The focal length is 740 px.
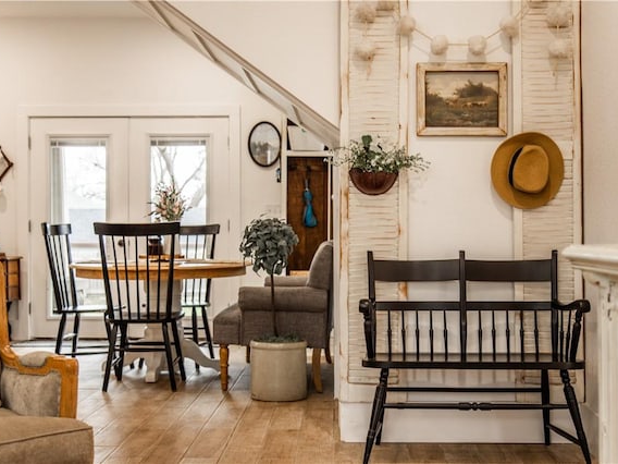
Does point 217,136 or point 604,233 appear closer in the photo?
point 604,233

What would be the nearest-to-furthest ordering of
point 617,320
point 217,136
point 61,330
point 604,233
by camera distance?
point 617,320, point 604,233, point 61,330, point 217,136

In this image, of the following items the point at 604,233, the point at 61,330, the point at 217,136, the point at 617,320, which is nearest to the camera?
the point at 617,320

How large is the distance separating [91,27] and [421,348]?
4.78 meters

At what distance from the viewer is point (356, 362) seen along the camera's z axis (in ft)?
12.0

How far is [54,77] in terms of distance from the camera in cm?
686

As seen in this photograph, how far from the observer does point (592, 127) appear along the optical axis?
11.4 ft

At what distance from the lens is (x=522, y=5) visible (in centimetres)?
361

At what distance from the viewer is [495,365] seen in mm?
3201

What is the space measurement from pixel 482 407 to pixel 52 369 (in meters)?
1.83

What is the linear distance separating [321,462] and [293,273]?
3.10 meters

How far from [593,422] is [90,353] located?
3.61 m

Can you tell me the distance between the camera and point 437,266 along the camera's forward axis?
3.49 metres

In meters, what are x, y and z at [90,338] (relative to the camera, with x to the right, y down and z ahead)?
(-2.00, 0.97, 6.85)

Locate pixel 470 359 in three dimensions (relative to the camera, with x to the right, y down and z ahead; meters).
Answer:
(0.74, 0.59, 3.41)

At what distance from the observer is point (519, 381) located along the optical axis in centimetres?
364

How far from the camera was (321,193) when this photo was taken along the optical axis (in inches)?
272

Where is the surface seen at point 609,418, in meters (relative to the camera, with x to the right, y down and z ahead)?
(0.87, 0.54, 2.15)

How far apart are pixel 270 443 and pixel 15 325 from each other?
4166 millimetres

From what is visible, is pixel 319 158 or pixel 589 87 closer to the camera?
pixel 589 87

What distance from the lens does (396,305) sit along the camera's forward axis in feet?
11.4

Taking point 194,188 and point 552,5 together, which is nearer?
point 552,5

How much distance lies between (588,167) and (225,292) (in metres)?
3.97
